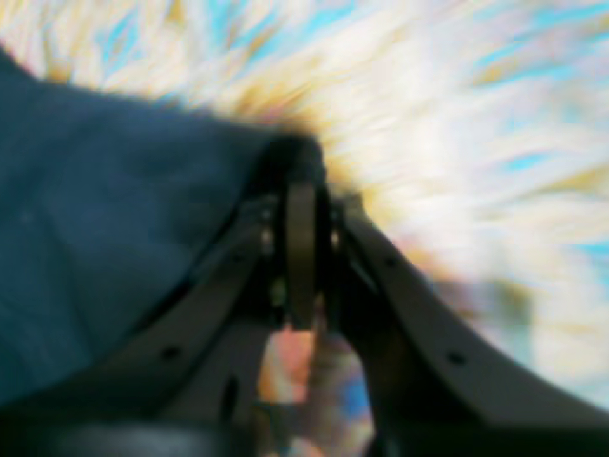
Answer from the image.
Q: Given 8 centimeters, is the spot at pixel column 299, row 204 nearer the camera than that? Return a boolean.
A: false
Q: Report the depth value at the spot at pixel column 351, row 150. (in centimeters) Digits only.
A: 15.0
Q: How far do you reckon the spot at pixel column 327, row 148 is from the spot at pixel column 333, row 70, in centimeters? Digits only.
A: 3.5
